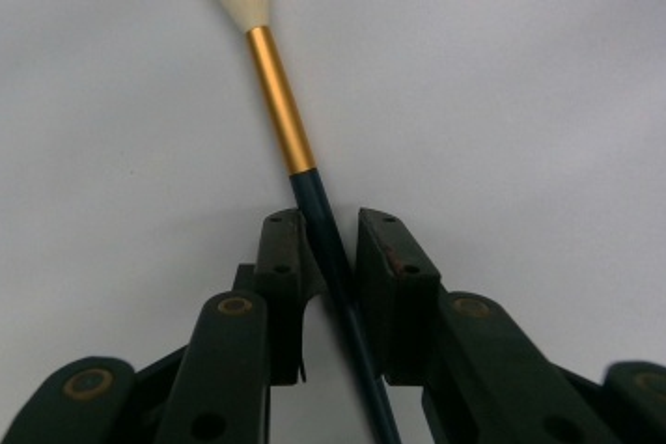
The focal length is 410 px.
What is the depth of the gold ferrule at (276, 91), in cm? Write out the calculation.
True span ~ 3.7 cm
Edge pixels: (257, 29), (302, 171)
Span in the image = sqrt((302 - 257)**2 + (171 - 29)**2) = 149 px
Depth = focal length * true span / span in the image = 410 * 3.7 / 149 = 10.2 cm
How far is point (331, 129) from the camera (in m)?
0.104
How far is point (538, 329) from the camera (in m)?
0.110
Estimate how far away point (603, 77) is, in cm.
10.1
